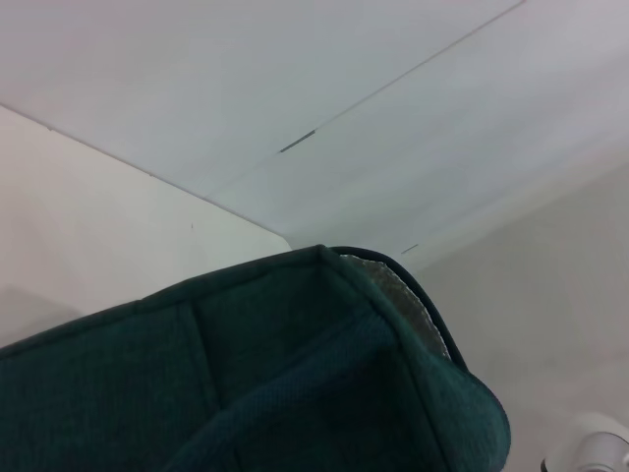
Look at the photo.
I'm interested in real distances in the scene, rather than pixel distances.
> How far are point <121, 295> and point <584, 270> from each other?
1454 mm.
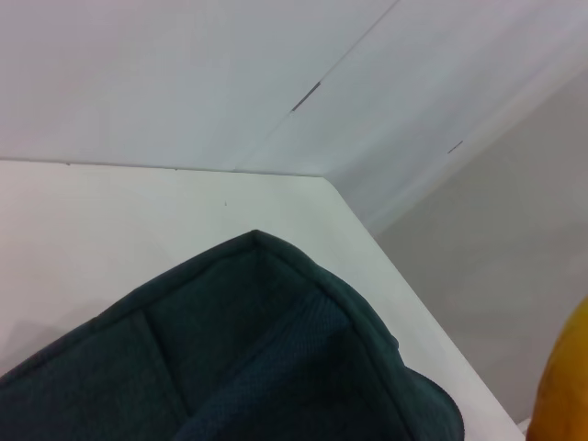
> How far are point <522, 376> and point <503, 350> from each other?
88 mm.
